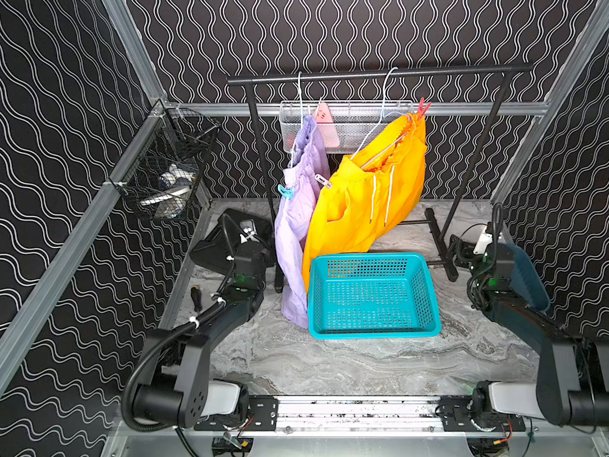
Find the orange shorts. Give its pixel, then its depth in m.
(370, 195), 0.806 m
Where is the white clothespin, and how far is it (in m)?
(319, 178), 0.634 m
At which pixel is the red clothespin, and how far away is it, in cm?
(422, 110), 79.3 cm
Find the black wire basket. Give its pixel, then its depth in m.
(159, 182), 0.860 m
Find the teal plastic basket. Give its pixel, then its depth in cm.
(352, 295), 97.2 cm
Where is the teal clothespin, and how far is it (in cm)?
(286, 192), 57.6 cm
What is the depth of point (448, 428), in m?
0.739
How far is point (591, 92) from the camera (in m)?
0.813
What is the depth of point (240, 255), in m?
0.672
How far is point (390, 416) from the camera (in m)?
0.773
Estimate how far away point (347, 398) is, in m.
0.794
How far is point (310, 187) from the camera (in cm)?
69.8
